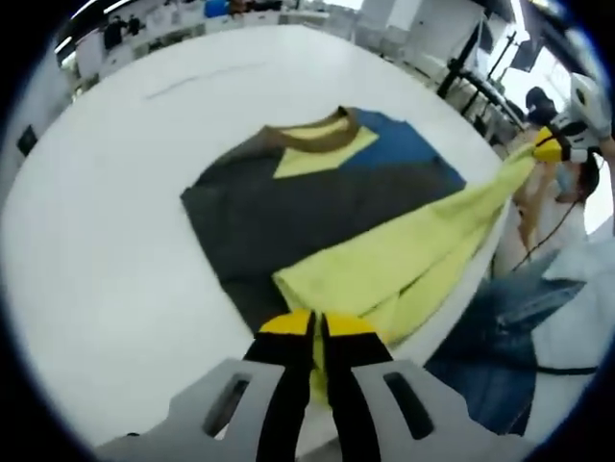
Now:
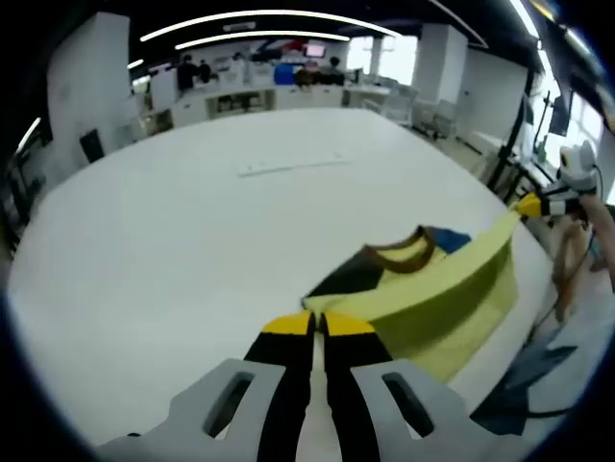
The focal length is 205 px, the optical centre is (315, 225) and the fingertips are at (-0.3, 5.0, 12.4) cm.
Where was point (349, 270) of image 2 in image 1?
[242, 155]
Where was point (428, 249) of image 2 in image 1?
[350, 128]
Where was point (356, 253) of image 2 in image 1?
[254, 135]
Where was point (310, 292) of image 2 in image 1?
[193, 183]
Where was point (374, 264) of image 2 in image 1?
[275, 144]
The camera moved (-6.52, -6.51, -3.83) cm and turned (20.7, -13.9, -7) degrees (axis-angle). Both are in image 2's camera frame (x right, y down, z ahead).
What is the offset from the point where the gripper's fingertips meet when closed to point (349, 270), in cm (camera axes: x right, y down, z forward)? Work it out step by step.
In image 1: (242, 155)
Lens distortion: too large to triangulate
Depth by eye ≈ 26.3 cm
Right of the camera ≈ 4.5 cm
Down from the camera ≈ 6.0 cm
Offset = (right, down, depth) − fingertips = (4.5, 6.0, 26.3) − (-0.3, 5.0, 12.4) = (4.8, 1.0, 13.9) cm
If I closed now, would that point be between the fingertips? no
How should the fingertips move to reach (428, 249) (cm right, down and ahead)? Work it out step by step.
In image 1: (350, 128)
Lens distortion: too large to triangulate
Depth by eye ≈ 29.7 cm
Right of the camera ≈ 18.4 cm
Down from the camera ≈ 4.0 cm
Offset = (right, down, depth) − fingertips = (18.4, 4.0, 29.7) − (-0.3, 5.0, 12.4) = (18.7, -1.0, 17.3) cm
If I closed now, would that point be between the fingertips? no
